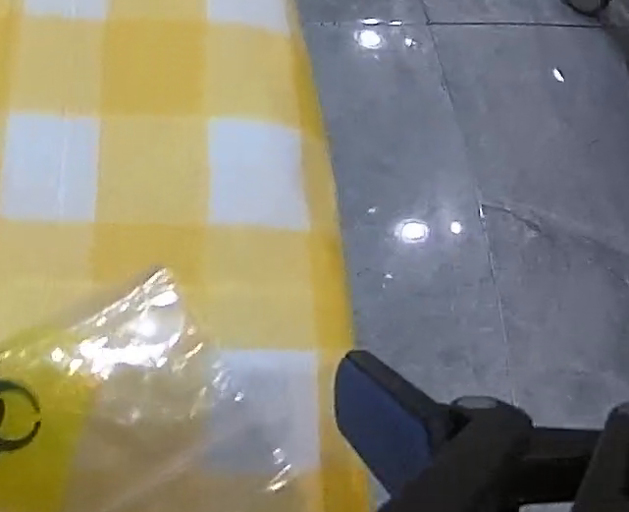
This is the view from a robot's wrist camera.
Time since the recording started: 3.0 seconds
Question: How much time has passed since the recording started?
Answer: 3.0 seconds have passed since the recording started.

Question: Is the camera closer to the spot at 558,451 than to the spot at 165,94? Yes or no?
Answer: Yes

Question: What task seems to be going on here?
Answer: Possibly handling a plastic bag

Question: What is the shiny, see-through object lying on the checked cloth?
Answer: It looks like a clear plastic bag or wrapper with a yellow area and a dark curved mark.

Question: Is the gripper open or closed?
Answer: It can't be told for sure, because only part of the gripper is in view.

